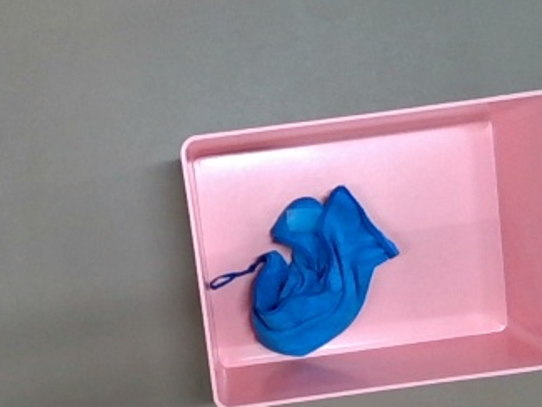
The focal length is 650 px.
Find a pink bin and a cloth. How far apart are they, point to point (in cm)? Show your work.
Pink bin: pixel (532, 229), depth ≈ 59.1 cm
Cloth: pixel (317, 276), depth ≈ 62.7 cm
Offset in the image plane ≈ 19.6 cm
Depth offset = 62.7 - 59.1 = 3.6 cm
Total distance = √(offset in the image plane² + depth offset²) = √(19.6² + 3.6²) = 19.9 cm
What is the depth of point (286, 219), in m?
0.631
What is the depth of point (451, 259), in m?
0.650
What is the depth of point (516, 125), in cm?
59.1
